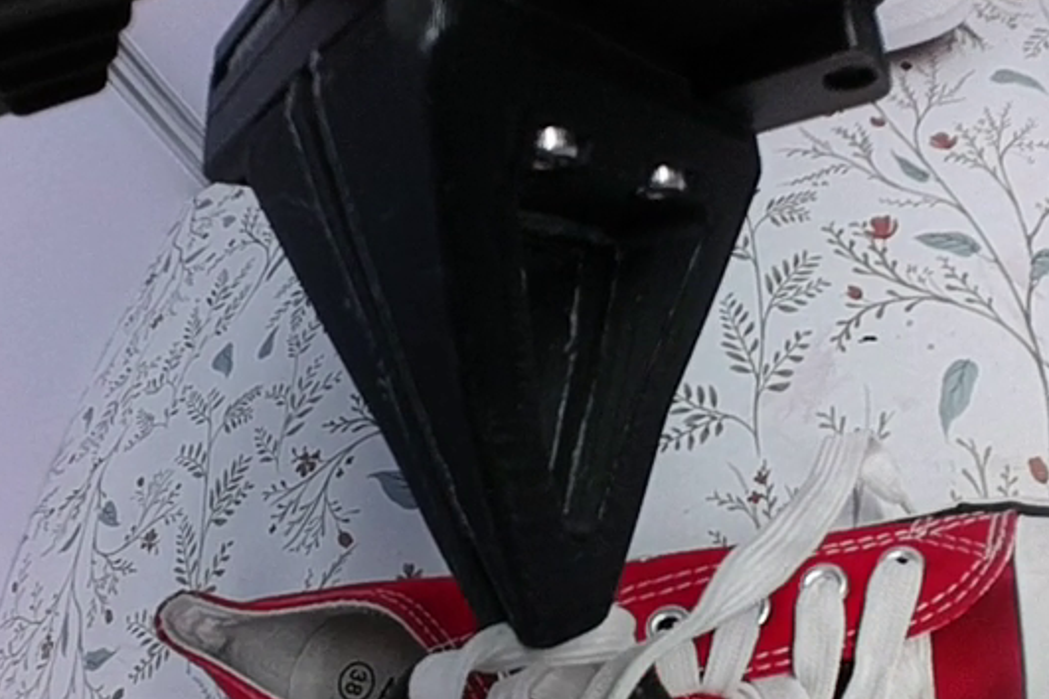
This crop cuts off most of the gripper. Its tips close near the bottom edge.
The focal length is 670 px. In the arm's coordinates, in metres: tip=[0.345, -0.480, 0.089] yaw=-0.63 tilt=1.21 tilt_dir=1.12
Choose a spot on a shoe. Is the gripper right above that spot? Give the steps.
Shoe: pixel (951, 668)
Spot straight below the gripper: (528, 692)
Offset right in the picture: about 0.066 m
Offset up in the picture: about -0.001 m
Picture right, in the arm's axes = (cos(yaw), sin(yaw)) = (cos(-0.63), sin(-0.63)) = (0.808, -0.589)
Picture up, in the arm's axes = (-sin(yaw), cos(yaw)) = (0.589, 0.808)
Move = offset right * picture right + offset up * picture up = 0.066 * (0.808, -0.589) + (-0.001) * (0.589, 0.808) = (0.053, -0.040) m
Target = tip + move = (0.345, -0.480) + (0.053, -0.040) = (0.398, -0.520) m
Distance to move = sqrt(0.053^2 + (-0.040)^2) = 0.066 m
Lined up (within 0.02 m)? 0.066 >= 0.02, so no
